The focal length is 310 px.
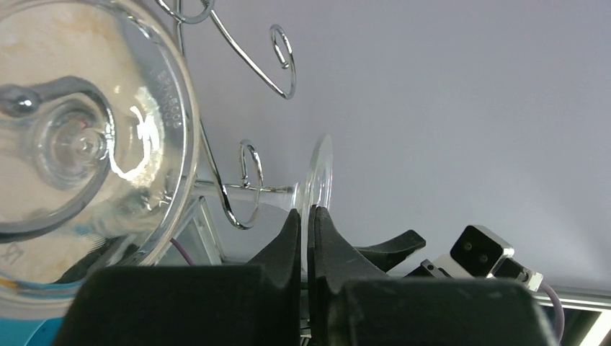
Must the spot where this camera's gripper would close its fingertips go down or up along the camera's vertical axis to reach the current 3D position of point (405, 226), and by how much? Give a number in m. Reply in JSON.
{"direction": "down", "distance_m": 0.092}

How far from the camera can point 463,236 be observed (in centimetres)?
31.1

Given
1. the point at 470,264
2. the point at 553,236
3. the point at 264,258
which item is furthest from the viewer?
the point at 553,236

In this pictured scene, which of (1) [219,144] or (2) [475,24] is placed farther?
(1) [219,144]

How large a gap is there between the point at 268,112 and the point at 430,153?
30.1 cm

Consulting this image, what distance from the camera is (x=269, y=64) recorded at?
52.7 cm

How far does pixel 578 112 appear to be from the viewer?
1.526 feet

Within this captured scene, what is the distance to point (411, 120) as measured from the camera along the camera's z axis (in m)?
0.524

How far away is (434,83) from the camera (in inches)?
19.07

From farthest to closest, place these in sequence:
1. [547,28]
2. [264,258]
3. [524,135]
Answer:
[524,135]
[547,28]
[264,258]

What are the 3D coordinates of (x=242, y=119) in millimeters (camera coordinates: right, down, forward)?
(-130, -102, 594)

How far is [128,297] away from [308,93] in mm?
529

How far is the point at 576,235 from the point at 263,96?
0.644 m

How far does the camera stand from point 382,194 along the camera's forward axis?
0.617 m

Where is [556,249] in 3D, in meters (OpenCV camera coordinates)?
(0.488, 0.152, 0.611)

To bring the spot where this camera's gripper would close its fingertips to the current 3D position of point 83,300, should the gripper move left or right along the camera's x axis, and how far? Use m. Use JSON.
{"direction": "left", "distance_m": 0.024}

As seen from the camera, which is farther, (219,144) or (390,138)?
(219,144)

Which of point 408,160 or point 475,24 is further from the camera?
point 408,160

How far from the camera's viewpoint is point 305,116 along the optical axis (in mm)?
564

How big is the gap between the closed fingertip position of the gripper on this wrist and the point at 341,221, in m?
0.538

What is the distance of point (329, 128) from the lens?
0.565 meters

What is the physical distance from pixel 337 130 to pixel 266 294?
0.537 m

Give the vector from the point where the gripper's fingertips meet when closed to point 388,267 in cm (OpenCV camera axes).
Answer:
(7.3, 7.0, 14.2)

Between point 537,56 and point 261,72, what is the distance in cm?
41.7

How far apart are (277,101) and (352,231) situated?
322 mm

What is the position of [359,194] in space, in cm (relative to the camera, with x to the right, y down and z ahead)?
(9.9, 4.4, 62.9)

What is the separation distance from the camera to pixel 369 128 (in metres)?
0.548
